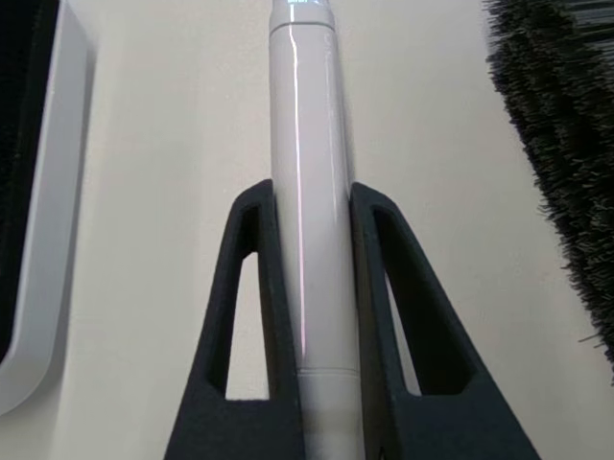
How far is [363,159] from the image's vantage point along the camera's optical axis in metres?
0.17

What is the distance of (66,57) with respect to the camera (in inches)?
6.91

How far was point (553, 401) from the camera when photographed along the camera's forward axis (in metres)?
0.14

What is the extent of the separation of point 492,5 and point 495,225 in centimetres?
7.5

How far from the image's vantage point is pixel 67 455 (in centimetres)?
14.1

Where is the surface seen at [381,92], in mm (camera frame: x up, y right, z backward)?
(40, 21, -181)

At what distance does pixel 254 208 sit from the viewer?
12.2cm

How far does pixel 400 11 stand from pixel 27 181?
0.12 meters

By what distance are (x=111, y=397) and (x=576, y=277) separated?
114 mm

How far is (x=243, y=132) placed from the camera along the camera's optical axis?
0.584 feet

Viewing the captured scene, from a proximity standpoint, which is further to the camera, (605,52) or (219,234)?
(219,234)

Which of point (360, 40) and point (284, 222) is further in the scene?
point (360, 40)

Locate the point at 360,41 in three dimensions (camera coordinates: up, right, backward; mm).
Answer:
(58, 16, -191)

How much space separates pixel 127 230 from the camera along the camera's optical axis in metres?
0.17

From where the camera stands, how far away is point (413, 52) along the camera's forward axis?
18.7cm

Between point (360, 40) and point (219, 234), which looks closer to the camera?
point (219, 234)

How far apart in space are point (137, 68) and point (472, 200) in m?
0.11
